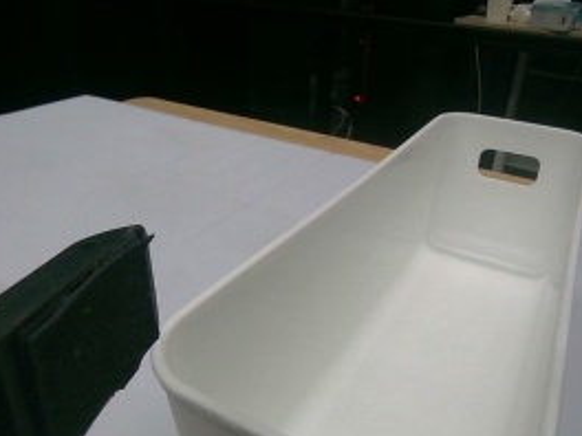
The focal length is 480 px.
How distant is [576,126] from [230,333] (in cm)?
175.5

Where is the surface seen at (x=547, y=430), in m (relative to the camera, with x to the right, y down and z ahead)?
(0.056, 0.046, 0.096)

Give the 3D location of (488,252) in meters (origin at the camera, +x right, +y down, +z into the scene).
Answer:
(0.140, 0.024, 0.325)

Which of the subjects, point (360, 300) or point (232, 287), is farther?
point (360, 300)

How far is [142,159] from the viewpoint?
49.7cm

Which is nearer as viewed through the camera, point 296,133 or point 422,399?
point 422,399

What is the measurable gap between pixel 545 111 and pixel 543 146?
4.997 ft

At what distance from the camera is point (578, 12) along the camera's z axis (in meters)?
1.071

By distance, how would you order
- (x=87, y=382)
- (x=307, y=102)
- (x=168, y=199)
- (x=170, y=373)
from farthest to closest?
(x=307, y=102), (x=168, y=199), (x=170, y=373), (x=87, y=382)

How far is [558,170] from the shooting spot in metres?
0.289

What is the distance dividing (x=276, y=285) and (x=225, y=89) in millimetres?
1518

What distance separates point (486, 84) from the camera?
1.656 metres

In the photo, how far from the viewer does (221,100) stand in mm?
1644

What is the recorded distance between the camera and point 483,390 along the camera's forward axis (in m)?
0.224

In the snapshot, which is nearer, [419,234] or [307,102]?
[419,234]

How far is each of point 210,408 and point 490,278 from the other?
25.1cm

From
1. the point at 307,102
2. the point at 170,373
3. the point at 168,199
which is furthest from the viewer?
the point at 307,102

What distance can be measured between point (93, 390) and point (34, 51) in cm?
143.3

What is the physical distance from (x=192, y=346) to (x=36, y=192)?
34.3 centimetres

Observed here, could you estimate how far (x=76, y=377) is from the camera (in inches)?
2.75

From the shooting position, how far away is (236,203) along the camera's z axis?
41.1 centimetres

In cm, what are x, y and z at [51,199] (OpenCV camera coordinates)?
(-19.6, -1.5, 41.7)

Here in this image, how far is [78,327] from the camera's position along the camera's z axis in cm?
7.0
